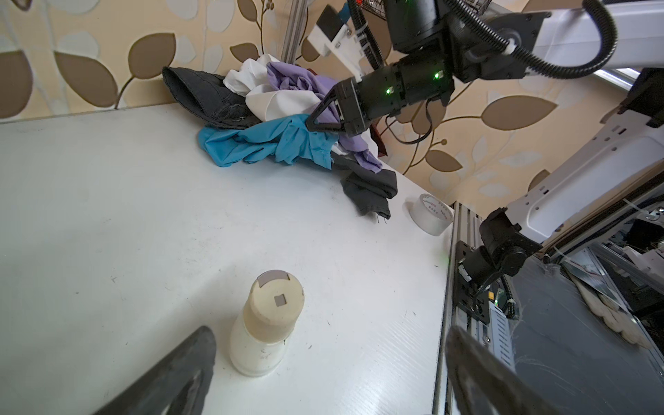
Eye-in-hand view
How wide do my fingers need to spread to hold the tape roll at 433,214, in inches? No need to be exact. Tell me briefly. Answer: The real width of the tape roll at 433,214 is roughly 4 inches.
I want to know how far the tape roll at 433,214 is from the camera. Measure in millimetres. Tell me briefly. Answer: From the lens, the tape roll at 433,214 is about 544 millimetres away.
